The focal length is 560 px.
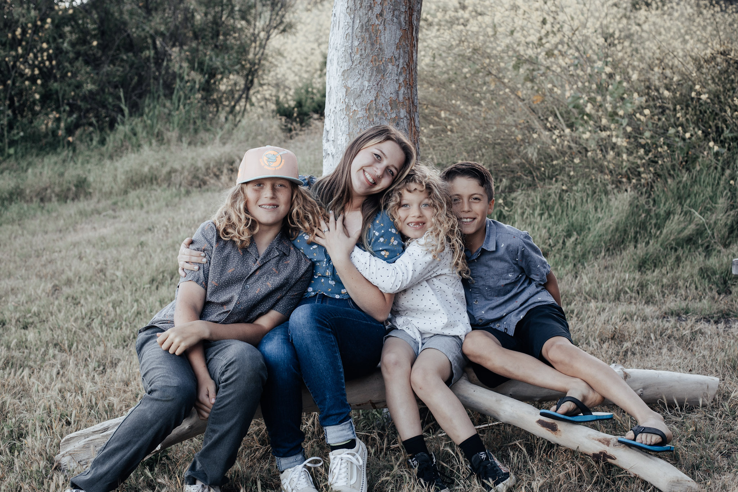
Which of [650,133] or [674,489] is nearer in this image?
[674,489]

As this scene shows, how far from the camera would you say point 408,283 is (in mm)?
2398

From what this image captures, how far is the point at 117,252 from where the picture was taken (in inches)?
198

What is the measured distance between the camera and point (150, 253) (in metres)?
4.93

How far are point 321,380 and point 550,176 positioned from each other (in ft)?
12.2

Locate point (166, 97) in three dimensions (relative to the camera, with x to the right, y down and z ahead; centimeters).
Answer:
(-319, -234, 882)

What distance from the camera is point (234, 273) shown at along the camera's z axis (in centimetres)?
240

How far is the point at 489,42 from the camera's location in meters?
5.43

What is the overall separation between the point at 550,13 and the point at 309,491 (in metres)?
4.76

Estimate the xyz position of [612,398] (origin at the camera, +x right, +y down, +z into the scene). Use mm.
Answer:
(945, 589, 2172)

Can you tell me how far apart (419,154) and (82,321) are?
2454mm

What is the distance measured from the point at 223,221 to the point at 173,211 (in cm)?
406

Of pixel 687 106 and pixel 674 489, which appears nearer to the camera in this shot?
pixel 674 489

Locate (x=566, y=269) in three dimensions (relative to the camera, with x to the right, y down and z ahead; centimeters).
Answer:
(148, 17, 420)

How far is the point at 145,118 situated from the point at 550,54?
19.2ft

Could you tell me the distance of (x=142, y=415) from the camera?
1987 millimetres

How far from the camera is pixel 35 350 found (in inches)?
130

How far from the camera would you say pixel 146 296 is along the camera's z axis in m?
4.06

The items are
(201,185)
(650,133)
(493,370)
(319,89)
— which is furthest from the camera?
(319,89)

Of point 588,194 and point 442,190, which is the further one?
point 588,194

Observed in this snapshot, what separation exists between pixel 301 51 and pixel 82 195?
555 centimetres

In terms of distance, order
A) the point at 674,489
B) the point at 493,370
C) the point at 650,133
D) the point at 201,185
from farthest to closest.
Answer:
the point at 201,185 > the point at 650,133 > the point at 493,370 > the point at 674,489

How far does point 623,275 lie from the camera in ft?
13.2
